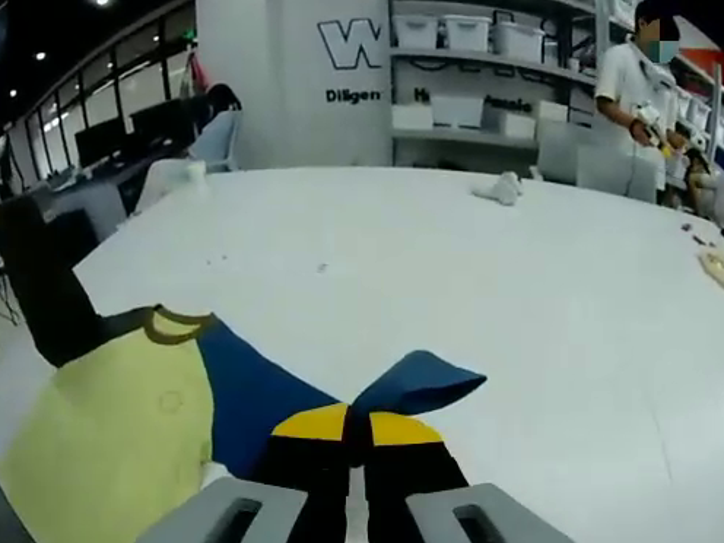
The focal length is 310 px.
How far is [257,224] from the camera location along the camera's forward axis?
2.198ft

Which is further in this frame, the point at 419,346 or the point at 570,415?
the point at 419,346

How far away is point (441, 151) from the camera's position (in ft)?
7.665

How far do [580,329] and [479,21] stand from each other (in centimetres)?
190.3

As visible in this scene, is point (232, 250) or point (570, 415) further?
point (232, 250)

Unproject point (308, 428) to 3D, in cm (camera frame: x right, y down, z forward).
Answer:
(-1.6, 4.9, 8.7)

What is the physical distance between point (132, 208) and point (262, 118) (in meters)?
1.294

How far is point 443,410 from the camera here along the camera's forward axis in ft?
0.959

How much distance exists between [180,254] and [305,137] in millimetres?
2270

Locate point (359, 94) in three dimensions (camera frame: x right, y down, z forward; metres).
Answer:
(-0.008, -1.475, 2.271)

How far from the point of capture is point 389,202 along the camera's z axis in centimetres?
73.7

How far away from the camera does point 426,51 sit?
1.514m

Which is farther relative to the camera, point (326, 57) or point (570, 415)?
point (326, 57)

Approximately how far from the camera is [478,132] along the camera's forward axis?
183.8 centimetres

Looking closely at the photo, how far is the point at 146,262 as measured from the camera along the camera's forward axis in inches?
21.89

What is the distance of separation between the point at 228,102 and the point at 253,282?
2017 mm

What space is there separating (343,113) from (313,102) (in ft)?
0.935

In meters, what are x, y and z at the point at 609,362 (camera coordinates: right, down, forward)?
(0.337, 0.125, 0.307)

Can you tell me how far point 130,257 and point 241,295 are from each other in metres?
0.377

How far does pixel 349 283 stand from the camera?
0.477 meters

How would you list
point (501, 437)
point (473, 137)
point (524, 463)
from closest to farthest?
1. point (524, 463)
2. point (501, 437)
3. point (473, 137)

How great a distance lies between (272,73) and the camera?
207.2 cm

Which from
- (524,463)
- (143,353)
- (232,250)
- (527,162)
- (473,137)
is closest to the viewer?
(524,463)
